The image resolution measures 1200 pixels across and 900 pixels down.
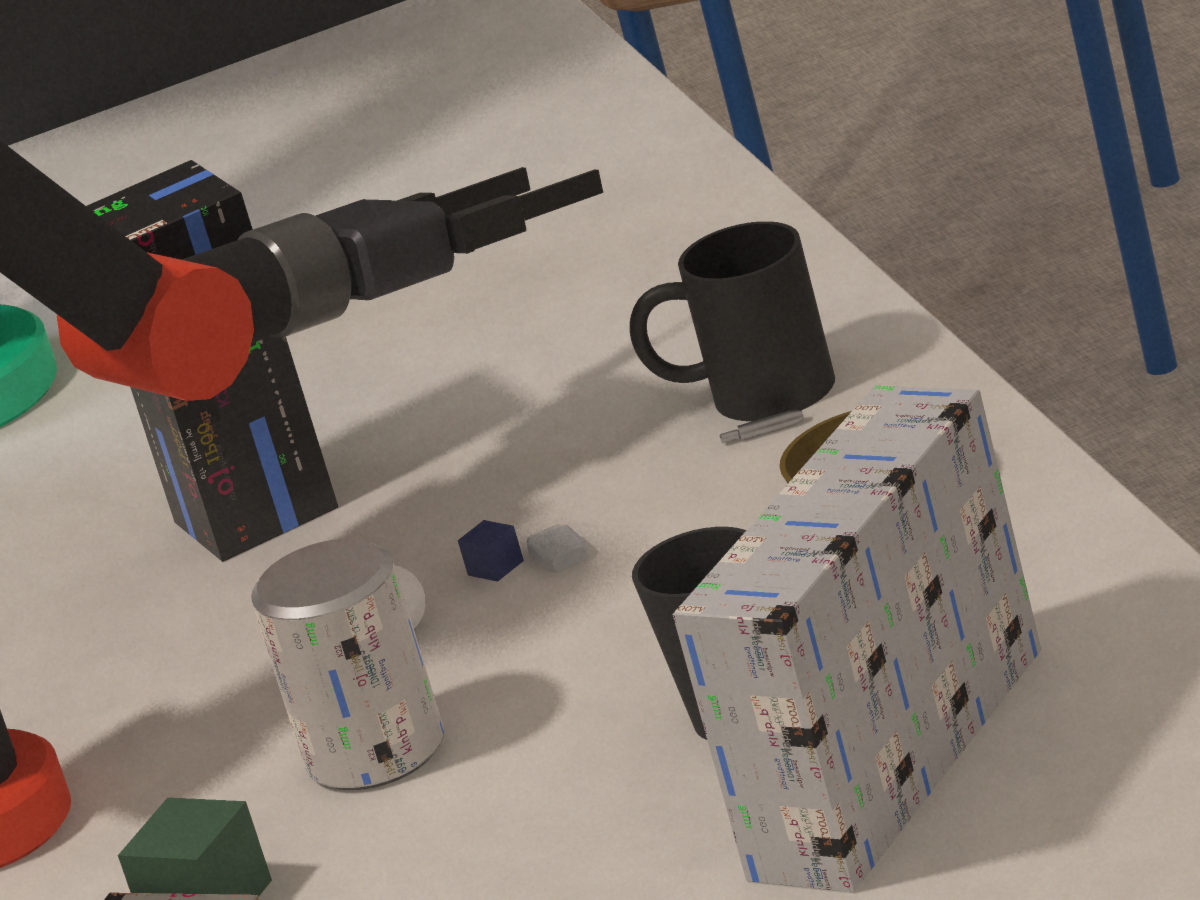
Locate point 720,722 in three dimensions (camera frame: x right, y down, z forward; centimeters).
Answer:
(5.6, 12.7, 227.0)

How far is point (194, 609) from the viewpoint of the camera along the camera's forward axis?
8.856ft

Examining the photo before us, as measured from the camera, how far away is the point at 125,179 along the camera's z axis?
10.719 feet

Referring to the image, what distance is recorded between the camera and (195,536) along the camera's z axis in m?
2.769

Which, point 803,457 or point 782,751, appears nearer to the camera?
point 782,751

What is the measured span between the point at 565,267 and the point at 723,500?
13.96 inches

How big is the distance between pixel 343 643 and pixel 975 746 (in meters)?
0.321

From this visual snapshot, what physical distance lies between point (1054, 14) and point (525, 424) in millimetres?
2359

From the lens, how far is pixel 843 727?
226.9cm

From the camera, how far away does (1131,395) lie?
428.6 centimetres

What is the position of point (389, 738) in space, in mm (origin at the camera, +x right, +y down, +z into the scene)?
(-106, 146, 2466)

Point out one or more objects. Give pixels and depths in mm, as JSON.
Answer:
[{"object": "mug", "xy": [746, 322], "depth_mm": 2702}, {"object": "plug", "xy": [557, 547], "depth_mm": 2635}]

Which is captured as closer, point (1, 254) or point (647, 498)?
point (1, 254)

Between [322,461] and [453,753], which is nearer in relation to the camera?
[453,753]

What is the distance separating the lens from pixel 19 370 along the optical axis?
2.968 m

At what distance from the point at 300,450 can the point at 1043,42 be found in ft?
7.821

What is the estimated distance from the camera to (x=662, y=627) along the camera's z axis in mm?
2405

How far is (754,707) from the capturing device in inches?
88.74
